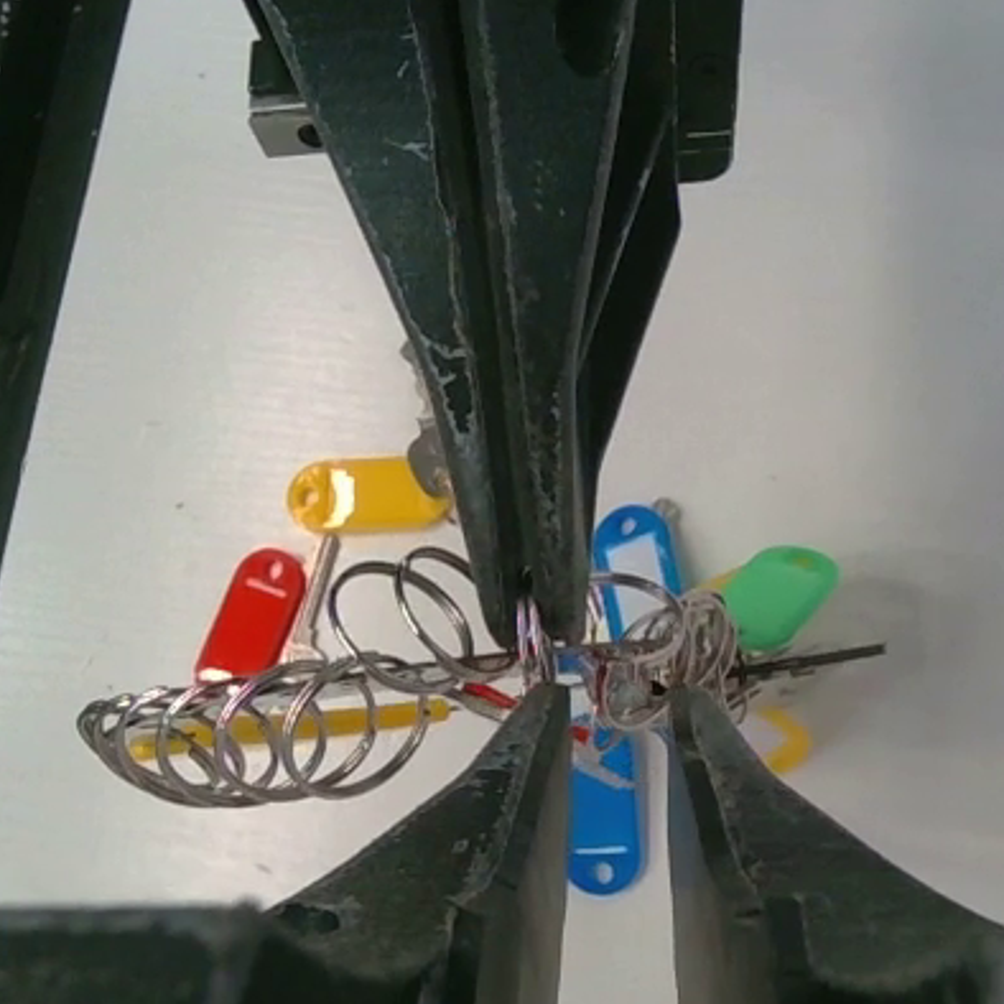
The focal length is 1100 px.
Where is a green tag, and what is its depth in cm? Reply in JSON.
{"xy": [781, 584], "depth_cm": 29.3}
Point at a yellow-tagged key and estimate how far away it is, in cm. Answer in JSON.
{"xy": [352, 495], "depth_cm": 32.3}
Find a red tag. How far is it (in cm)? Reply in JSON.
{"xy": [256, 620], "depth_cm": 31.9}
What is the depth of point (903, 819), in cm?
29.5
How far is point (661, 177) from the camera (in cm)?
17.3
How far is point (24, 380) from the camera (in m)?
0.357
